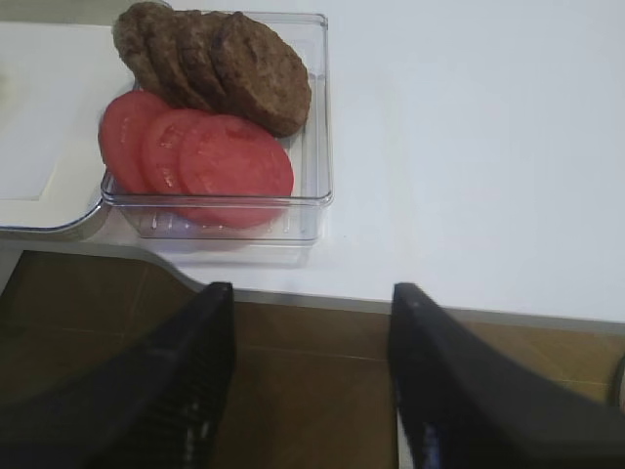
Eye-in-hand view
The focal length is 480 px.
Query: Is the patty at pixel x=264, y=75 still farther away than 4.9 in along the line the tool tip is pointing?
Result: yes
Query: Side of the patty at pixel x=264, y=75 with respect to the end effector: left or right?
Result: Going by the photo, left.
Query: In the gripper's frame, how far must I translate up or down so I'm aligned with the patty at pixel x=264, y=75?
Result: The gripper should go 1.5 in up.
